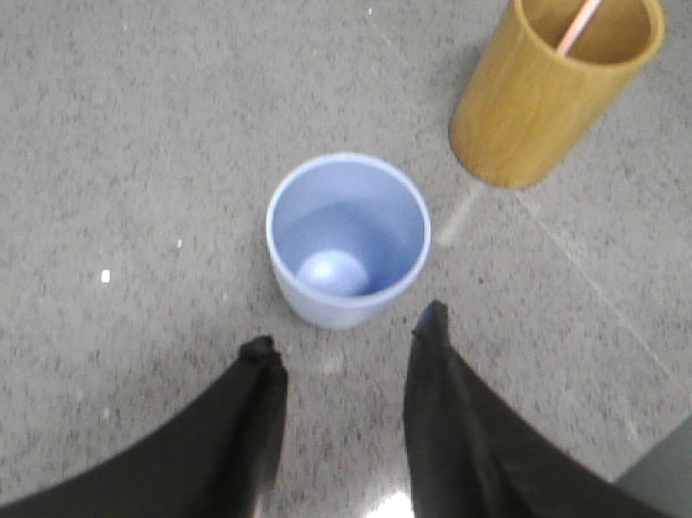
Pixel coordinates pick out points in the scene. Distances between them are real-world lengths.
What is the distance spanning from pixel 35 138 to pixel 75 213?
0.204ft

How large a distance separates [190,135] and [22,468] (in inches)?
8.77

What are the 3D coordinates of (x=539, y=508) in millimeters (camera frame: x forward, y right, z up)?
(67, 21, -27)

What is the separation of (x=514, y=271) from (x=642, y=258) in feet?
0.299

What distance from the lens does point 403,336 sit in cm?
37.8

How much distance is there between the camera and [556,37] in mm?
374

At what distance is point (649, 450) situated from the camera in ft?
1.209

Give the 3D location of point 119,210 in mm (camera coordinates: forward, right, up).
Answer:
(391, -145, 31)

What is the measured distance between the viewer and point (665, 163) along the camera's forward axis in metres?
0.440

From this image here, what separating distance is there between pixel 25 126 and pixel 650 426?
0.443 metres

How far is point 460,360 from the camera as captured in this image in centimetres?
10.8

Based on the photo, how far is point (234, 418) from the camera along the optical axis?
8.7cm

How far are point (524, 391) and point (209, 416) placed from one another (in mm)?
319

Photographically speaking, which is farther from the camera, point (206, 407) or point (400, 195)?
point (400, 195)

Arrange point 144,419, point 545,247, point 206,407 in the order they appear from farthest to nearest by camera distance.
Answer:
point 545,247 → point 144,419 → point 206,407

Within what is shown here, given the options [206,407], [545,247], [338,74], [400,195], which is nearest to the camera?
[206,407]

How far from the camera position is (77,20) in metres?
0.437

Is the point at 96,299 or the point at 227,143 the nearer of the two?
the point at 96,299

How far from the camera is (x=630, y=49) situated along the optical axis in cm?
33.0

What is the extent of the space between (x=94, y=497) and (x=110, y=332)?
319 millimetres

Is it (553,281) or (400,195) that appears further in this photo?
(553,281)

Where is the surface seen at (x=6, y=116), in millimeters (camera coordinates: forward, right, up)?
(406, -224, 94)

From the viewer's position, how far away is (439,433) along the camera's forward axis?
0.339 feet
